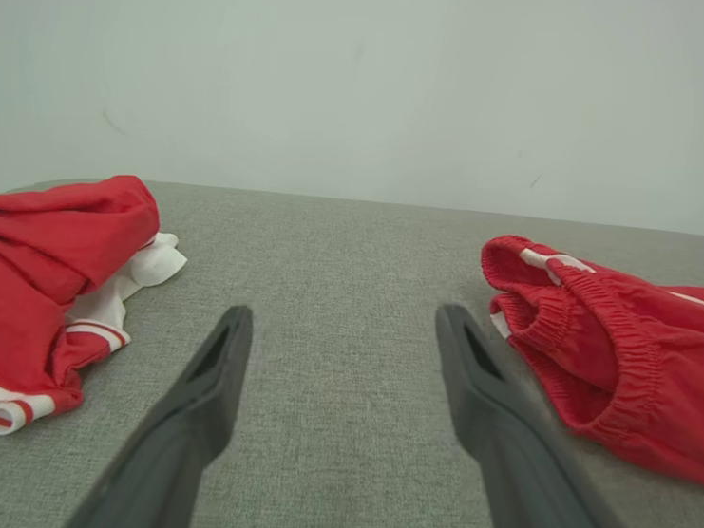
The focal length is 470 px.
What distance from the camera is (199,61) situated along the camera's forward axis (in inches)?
20.91

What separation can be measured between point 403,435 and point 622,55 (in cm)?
56.2

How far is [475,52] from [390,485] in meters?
0.507

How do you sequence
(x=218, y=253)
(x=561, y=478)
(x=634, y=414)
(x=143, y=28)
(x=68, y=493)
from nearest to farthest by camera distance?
(x=561, y=478), (x=68, y=493), (x=634, y=414), (x=218, y=253), (x=143, y=28)

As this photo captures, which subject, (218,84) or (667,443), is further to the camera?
(218,84)

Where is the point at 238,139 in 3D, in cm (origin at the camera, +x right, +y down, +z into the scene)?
(-14.0, -15.4, 57.2)

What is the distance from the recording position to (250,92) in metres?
0.549

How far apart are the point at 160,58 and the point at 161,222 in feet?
0.922

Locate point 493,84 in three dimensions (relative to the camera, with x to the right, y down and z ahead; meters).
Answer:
(0.168, -0.214, 0.560)

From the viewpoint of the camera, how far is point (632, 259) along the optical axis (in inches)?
15.23

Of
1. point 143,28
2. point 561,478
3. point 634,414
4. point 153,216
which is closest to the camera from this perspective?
point 561,478

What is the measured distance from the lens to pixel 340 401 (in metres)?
0.213

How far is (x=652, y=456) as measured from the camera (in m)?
0.196

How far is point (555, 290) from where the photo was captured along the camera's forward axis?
0.230 metres

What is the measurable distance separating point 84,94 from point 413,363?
527mm

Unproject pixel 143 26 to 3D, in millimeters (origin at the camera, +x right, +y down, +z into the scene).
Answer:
(-234, -268, 512)

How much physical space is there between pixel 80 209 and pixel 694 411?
0.302 meters

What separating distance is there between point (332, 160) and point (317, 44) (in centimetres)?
13.4

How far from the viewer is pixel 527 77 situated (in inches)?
21.99

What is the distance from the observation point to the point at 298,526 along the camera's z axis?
16.7 cm

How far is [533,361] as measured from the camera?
0.238 m

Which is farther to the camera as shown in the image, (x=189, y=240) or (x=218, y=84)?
(x=218, y=84)

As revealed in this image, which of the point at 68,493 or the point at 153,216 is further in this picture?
the point at 153,216
